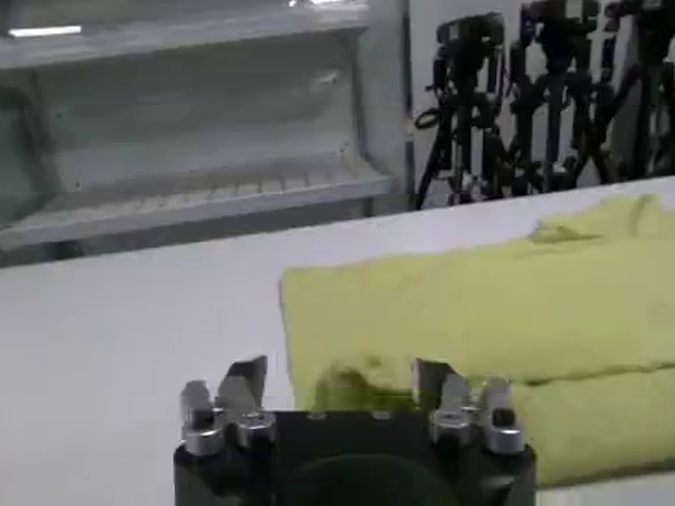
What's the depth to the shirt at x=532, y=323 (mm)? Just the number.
336
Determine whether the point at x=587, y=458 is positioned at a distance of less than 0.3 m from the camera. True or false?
true
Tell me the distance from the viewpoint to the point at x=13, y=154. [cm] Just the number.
112.5
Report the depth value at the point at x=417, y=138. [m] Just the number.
1.477
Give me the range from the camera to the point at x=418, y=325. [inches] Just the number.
13.8
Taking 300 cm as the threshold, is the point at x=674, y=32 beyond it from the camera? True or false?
false
